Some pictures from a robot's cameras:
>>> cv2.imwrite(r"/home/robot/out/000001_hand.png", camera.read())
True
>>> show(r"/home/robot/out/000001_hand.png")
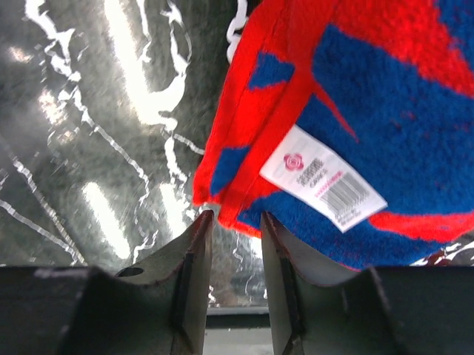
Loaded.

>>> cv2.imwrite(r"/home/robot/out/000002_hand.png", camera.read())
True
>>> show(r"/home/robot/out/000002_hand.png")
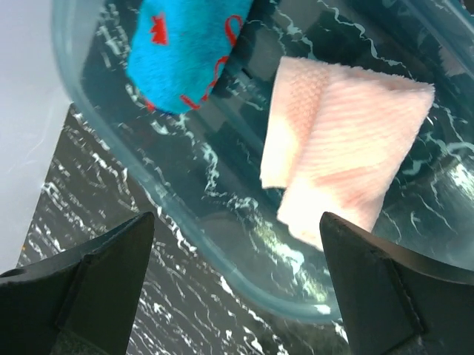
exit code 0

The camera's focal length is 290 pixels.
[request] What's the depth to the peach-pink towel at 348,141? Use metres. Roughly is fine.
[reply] 0.19 m
